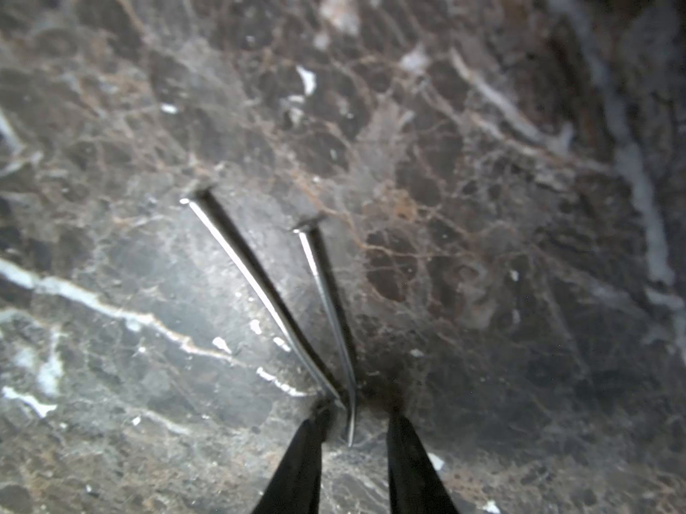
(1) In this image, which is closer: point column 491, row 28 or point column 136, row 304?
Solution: point column 491, row 28
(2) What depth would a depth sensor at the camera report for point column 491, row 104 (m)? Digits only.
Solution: 0.07
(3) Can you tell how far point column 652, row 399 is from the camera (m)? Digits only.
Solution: 0.08
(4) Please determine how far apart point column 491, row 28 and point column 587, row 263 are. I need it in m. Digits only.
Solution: 0.06
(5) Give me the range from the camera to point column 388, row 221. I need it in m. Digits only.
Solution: 0.08
